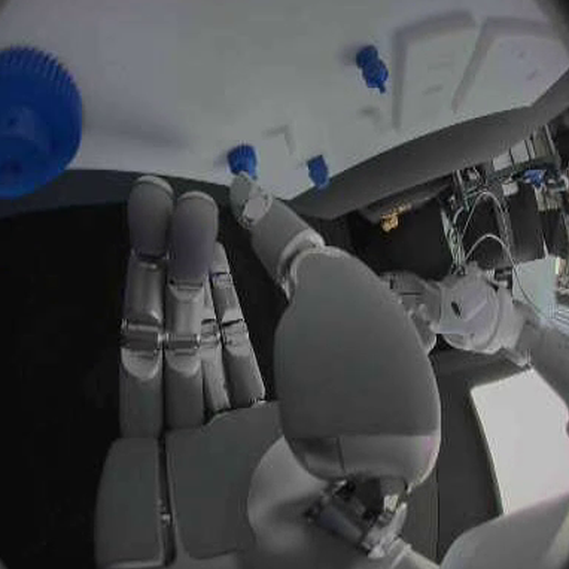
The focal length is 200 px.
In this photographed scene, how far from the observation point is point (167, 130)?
0.089 metres

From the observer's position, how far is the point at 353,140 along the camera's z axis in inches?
6.99

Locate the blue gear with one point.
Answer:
[15, 121]

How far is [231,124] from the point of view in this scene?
108 mm

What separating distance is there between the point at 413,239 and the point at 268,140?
104.29 inches

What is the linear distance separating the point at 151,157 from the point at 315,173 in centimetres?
14.8

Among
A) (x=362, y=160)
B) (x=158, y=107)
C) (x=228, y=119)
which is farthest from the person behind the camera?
(x=362, y=160)

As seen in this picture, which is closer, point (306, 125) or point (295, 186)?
point (306, 125)

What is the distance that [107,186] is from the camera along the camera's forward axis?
0.107 metres

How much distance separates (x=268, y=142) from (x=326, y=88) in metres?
0.056

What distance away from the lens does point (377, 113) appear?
139mm

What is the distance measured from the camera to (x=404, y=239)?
7.423 ft

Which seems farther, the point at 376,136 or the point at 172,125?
the point at 376,136

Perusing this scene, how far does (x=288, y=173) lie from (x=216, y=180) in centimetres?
8.2

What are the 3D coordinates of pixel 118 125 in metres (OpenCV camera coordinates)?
(-0.081, -0.065, 0.067)

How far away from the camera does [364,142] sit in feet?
0.609

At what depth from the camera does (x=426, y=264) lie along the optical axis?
7.038ft

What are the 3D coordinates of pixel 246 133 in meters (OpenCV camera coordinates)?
(-0.025, -0.083, 0.122)
